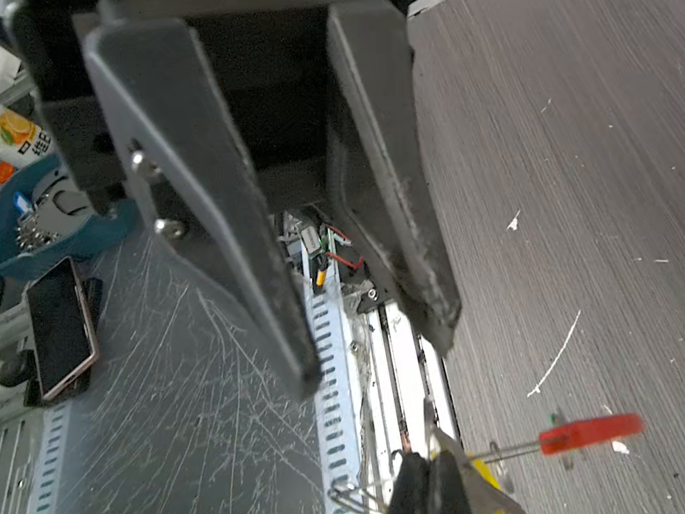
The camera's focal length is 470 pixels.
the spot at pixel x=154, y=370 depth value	595 mm
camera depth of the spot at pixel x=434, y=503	81 mm
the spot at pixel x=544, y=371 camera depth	367 mm
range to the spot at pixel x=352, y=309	473 mm
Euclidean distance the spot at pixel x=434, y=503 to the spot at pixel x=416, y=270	44 mm
